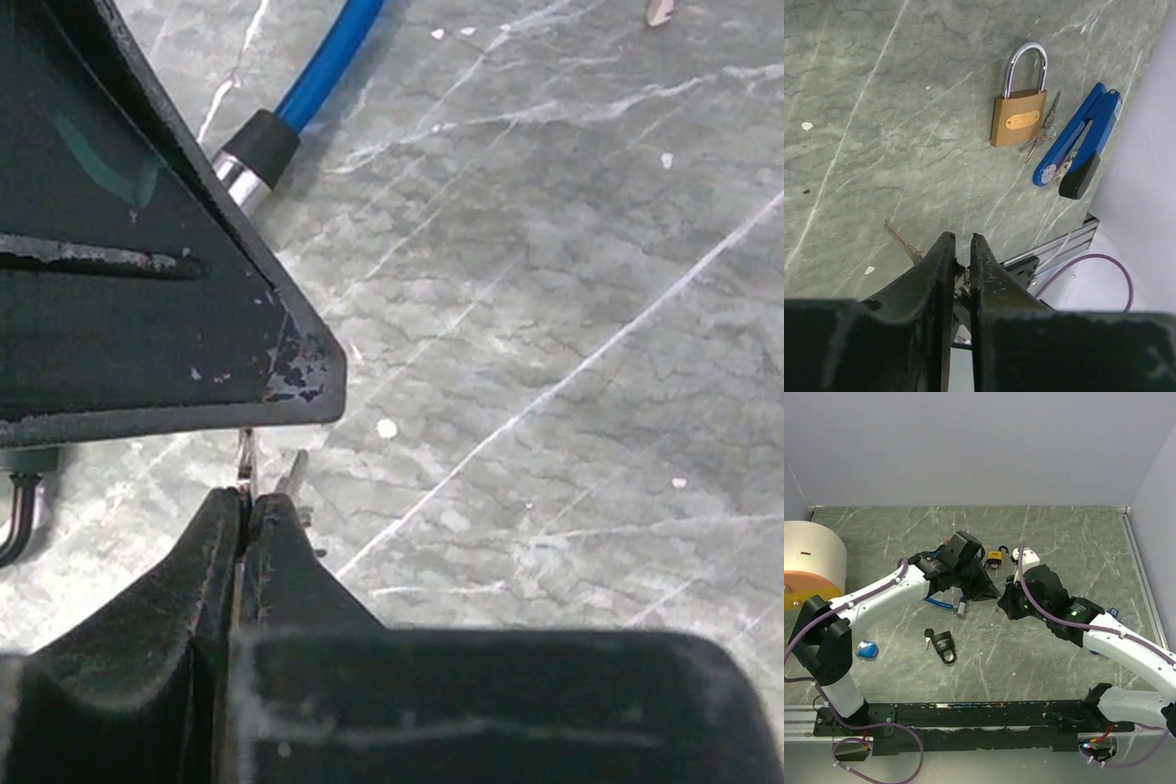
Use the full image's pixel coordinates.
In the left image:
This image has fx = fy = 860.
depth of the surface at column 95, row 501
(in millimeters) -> 323 millimeters
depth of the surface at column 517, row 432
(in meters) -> 0.302 meters
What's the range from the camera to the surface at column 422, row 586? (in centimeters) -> 30.1 centimeters
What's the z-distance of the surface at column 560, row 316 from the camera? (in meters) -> 0.303 meters
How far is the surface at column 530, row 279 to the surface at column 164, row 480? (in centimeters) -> 15.4 centimeters
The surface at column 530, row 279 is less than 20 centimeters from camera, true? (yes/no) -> No
